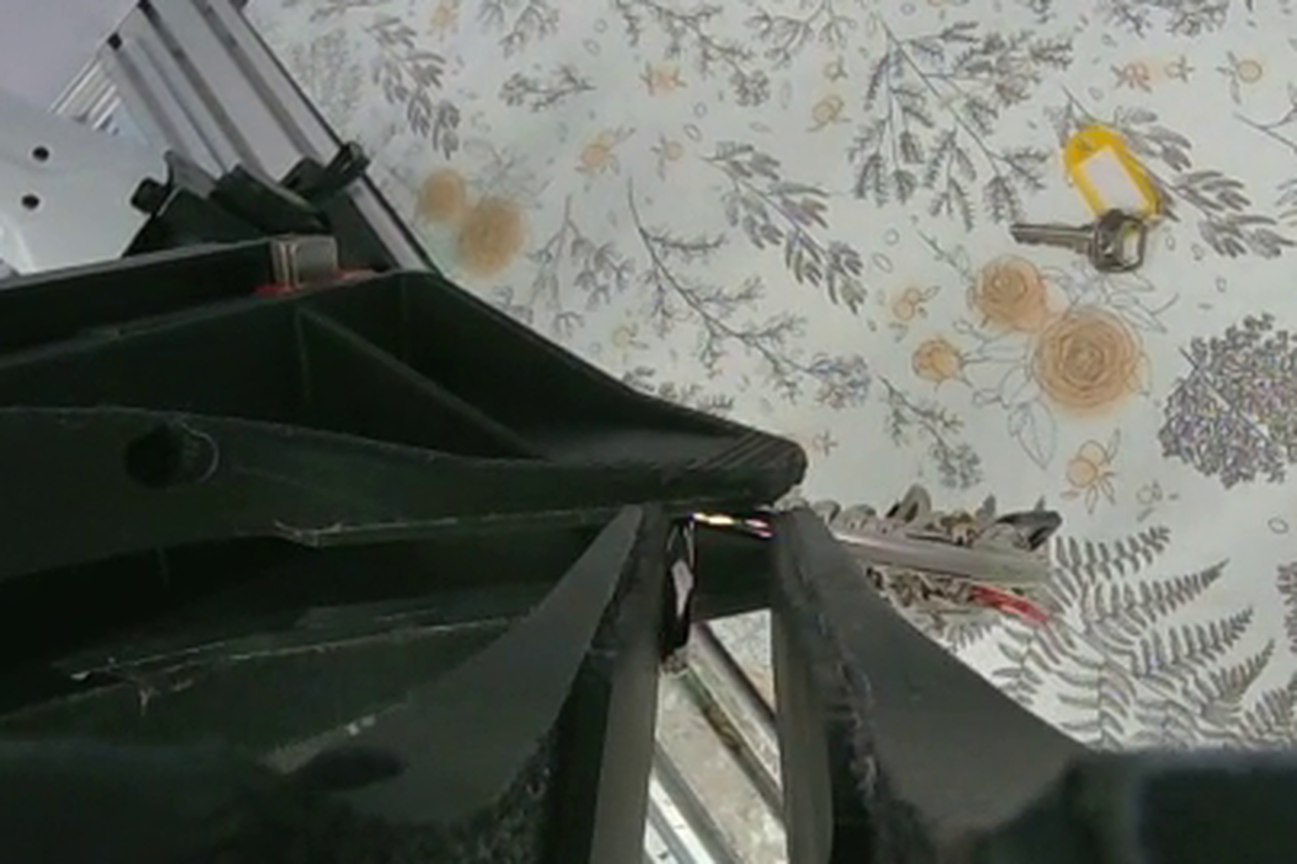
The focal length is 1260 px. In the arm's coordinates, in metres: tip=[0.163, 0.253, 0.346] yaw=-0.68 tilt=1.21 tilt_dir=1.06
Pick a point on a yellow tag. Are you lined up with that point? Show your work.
Yellow tag: at (1102, 165)
Where the gripper would land if lowered straight down: (1131, 682)
Gap right in the image ≈ 0.009 m, ignoring height (the point only appears left of the landing spot because of the viewpoint)
Gap up in the image ≈ 0.195 m
Image right, in the arm's axes = (cos(yaw), sin(yaw)) = (cos(-0.68), sin(-0.68)) = (0.778, -0.629)
Image up, in the arm's axes = (-sin(yaw), cos(yaw)) = (0.629, 0.778)
Move = gap right × image right + gap up × image up = 0.009 × (0.778, -0.629) + 0.195 × (0.629, 0.778) = (0.130, 0.146) m
Goal = tip + move = (0.163, 0.253) + (0.130, 0.146) = (0.293, 0.399) m
Distance to move = √(0.130² + 0.146²) = 0.195 m
Lined up (within 0.02 m)? 0.195 ≥ 0.02, so no
